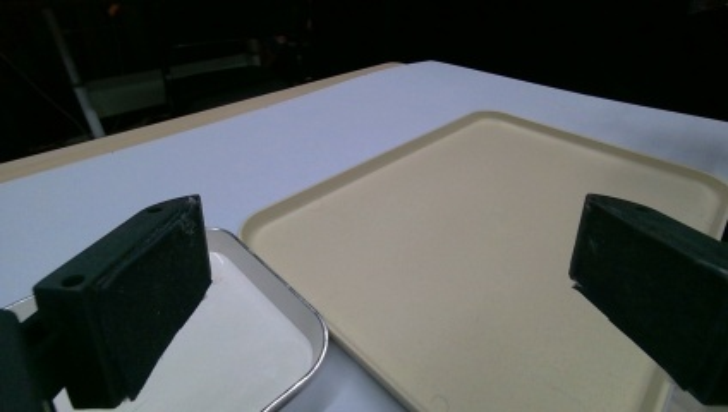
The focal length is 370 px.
Q: the depth at the point at (390, 248)?
A: 27.7 centimeters
Q: Check which of the point at (181, 280) and the small tray at (248, 342) is farther from the camera.
A: the small tray at (248, 342)
Q: how far away is the beige tray at (481, 249) from the camera in this shot
A: 27.8 centimeters
Q: Looking at this photo, what's the depth of the point at (536, 261)?
A: 27.0 centimeters
